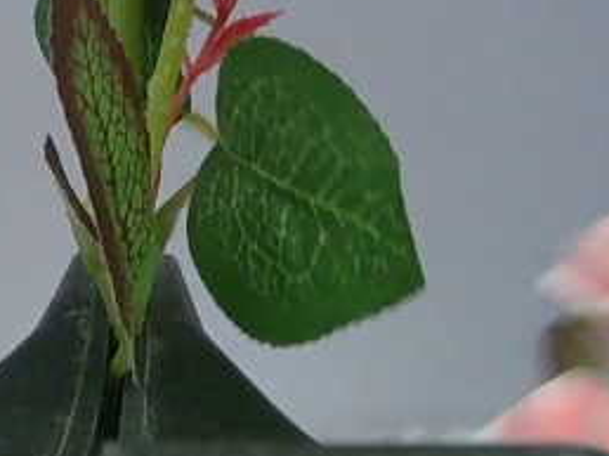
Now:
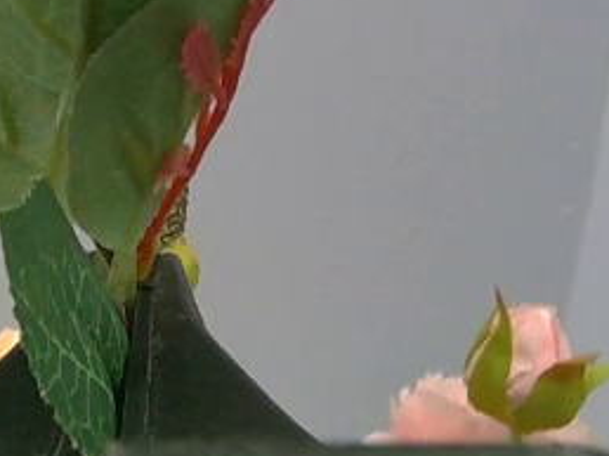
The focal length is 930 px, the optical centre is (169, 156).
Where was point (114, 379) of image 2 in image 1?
on the gripper
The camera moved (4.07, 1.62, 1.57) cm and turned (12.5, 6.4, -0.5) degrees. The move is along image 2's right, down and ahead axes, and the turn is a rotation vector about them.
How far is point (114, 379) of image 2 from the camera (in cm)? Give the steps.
Same point in image 1: it moves with the camera, so can't triangulate
Depth: about 9.4 cm
